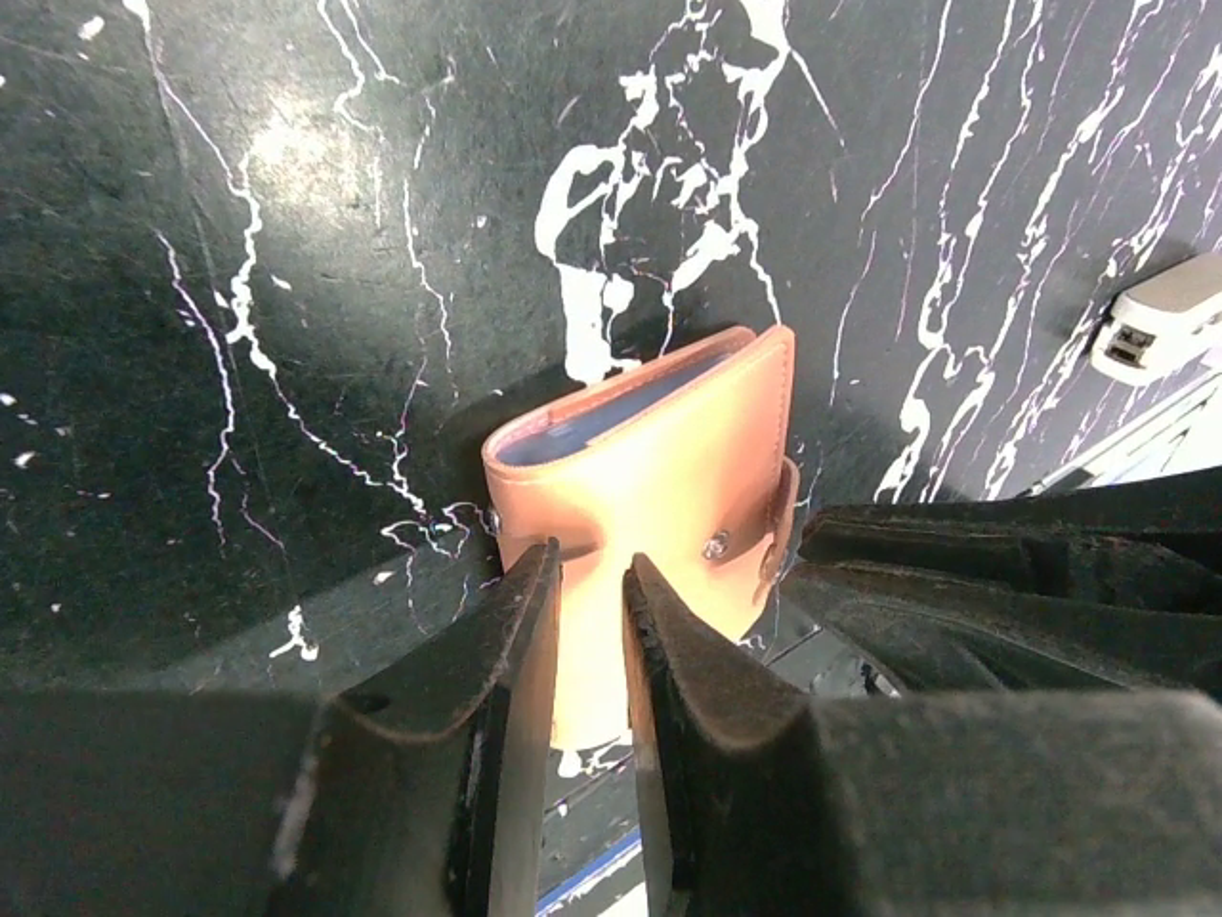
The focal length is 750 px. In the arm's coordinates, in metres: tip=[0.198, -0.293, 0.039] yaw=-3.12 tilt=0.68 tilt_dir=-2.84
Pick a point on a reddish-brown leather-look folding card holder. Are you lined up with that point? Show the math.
Reddish-brown leather-look folding card holder: pixel (659, 459)
Going straight down, the gripper lands at: (577, 548)
Offset right in the image ≈ 0.020 m
Offset up in the image ≈ 0.014 m
Image right, in the arm's axes = (cos(yaw), sin(yaw)) = (cos(-3.12), sin(-3.12)) = (-1.000, -0.022)
Image up, in the arm's axes = (-sin(yaw), cos(yaw)) = (0.022, -1.000)
Move = offset right × image right + offset up × image up = 0.020 × (-1.000, -0.022) + 0.014 × (0.022, -1.000) = (-0.020, -0.014) m
Target = tip + move = (0.198, -0.293) + (-0.020, -0.014) = (0.178, -0.307) m
Distance to move = √((-0.020)² + (-0.014)²) = 0.024 m
Lined up (within 0.02 m)? 0.024 ≥ 0.02, so no
